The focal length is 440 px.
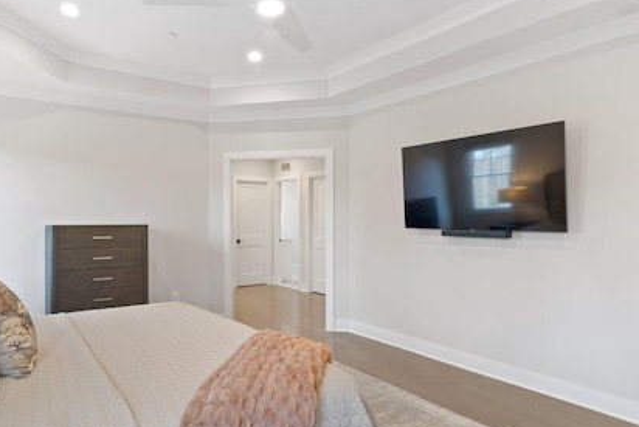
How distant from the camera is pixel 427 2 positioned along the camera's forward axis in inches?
126

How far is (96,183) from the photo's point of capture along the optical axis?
4.34 metres

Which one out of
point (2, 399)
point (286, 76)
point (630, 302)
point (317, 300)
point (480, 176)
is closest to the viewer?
point (2, 399)

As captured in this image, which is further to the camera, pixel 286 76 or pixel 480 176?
pixel 286 76

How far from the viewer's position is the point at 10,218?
3.79m

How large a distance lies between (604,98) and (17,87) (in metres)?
4.74

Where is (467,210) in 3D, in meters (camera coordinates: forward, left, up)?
(3.86, -1.21, 0.02)

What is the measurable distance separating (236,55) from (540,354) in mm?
3534

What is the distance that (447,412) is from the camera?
118 inches

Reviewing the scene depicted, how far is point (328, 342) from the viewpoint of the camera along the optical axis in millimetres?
4591

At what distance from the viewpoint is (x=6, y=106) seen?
3791 mm

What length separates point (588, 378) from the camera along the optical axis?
325 cm

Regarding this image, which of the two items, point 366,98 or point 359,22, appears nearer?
point 359,22

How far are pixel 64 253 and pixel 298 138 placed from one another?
2.78 meters

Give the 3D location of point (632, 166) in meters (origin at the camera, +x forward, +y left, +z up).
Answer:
(3.09, -1.97, 0.29)

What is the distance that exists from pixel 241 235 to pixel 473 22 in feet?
18.4

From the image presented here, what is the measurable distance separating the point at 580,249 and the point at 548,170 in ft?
1.95

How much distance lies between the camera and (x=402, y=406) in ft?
10.1

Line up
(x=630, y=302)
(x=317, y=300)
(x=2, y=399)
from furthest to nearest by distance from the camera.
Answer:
(x=317, y=300) > (x=630, y=302) > (x=2, y=399)

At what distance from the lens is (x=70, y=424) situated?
48.3 inches

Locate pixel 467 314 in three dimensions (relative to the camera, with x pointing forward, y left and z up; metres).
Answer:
(3.97, -1.25, -0.88)

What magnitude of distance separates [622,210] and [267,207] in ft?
19.6

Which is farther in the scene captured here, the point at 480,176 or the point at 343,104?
the point at 343,104
